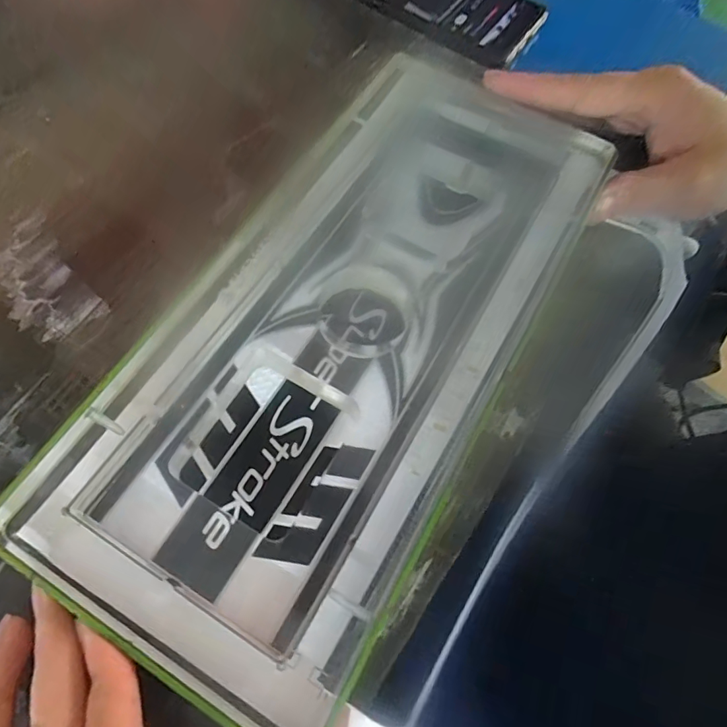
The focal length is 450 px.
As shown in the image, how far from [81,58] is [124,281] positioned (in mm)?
157

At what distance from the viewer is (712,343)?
57.3cm

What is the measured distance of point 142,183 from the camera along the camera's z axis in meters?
0.23

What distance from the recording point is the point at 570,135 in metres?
0.26

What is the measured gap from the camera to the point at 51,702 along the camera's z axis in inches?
4.56

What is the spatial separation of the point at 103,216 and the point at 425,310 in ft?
0.55

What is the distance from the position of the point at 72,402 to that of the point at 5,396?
28 millimetres

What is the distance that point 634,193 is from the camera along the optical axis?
251 mm

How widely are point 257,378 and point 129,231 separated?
10.3cm

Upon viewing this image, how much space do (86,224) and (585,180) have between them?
0.831 ft

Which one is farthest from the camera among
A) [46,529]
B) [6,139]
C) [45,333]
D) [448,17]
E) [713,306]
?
[713,306]

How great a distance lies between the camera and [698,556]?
53.2cm

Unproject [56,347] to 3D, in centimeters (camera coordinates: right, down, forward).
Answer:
(-14.0, -0.7, 19.3)

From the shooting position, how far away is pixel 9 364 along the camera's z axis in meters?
0.19

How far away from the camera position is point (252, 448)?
18.5 centimetres

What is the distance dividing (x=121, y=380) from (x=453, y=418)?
0.14 meters

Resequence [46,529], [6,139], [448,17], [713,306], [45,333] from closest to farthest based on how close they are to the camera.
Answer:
[46,529], [45,333], [6,139], [448,17], [713,306]

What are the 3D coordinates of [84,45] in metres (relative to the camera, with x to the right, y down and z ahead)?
(-0.166, -0.186, 0.267)

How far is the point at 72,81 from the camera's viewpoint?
261 mm

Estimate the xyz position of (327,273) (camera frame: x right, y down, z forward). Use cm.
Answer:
(-1.9, -4.1, 21.8)

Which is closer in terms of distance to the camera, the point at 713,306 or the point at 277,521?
the point at 277,521

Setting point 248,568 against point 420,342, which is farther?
point 420,342
